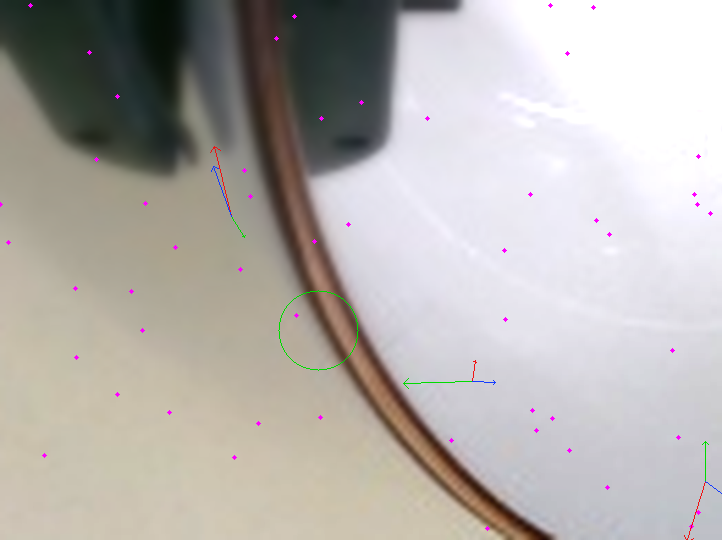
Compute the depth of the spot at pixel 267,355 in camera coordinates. 0.239 metres.
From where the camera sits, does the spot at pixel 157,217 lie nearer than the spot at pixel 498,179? No.
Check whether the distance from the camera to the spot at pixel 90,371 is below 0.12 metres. No.
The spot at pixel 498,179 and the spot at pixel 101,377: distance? 0.097 metres.
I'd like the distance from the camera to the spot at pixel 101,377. 0.233 metres.
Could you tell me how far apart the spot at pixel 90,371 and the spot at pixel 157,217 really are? 0.034 metres.
